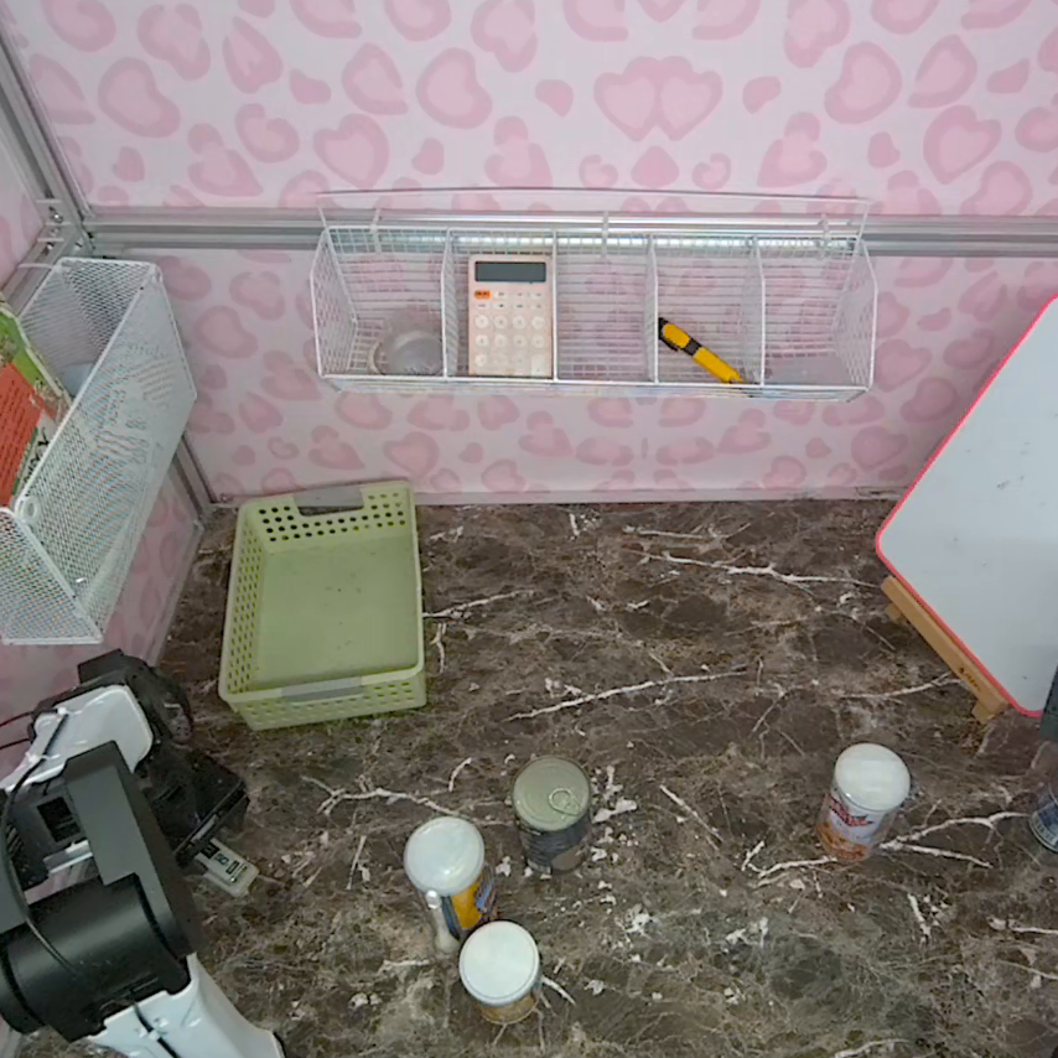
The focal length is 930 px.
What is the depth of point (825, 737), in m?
1.004
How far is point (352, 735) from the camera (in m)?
1.013
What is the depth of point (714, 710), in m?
1.029
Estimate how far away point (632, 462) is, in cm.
123.3
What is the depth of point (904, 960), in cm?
85.5
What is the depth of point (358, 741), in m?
1.006
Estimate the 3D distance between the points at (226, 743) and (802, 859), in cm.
61.9
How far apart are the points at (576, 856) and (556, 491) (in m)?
0.546
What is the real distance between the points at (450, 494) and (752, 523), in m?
0.411
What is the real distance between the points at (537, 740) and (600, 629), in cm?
16.5
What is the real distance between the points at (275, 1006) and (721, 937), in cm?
41.1
